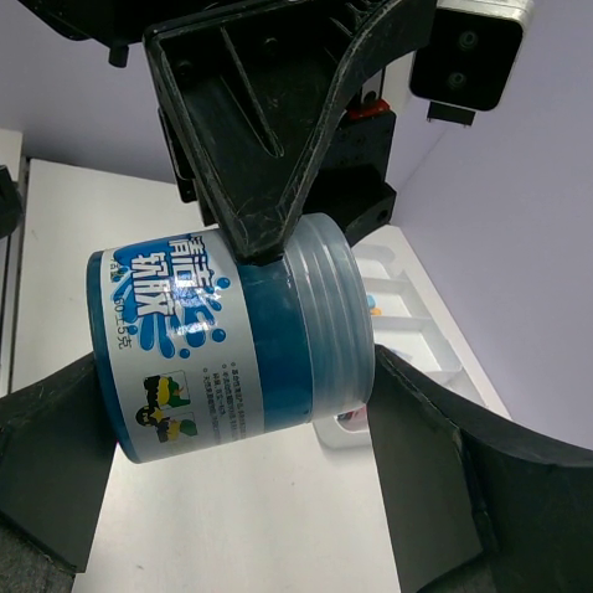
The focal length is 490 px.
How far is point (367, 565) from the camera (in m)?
0.497
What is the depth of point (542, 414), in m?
0.708
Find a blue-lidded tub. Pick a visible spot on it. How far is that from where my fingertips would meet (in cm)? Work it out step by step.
Where the fingertips would meet: at (244, 354), depth: about 14.9 cm
Blue-lidded tub: at (218, 351), depth: about 11.8 cm
Forward = object depth - fingertip depth = 11.8 - 14.9 = -3.1 cm
Right of the fingertips: about -0.5 cm
Down from the fingertips: about -0.5 cm
Distance = sqrt(forward^2 + right^2 + down^2) = sqrt((-3.1)^2 + (-0.5)^2 + (-0.5)^2) = 3.2 cm
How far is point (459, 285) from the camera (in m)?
0.861
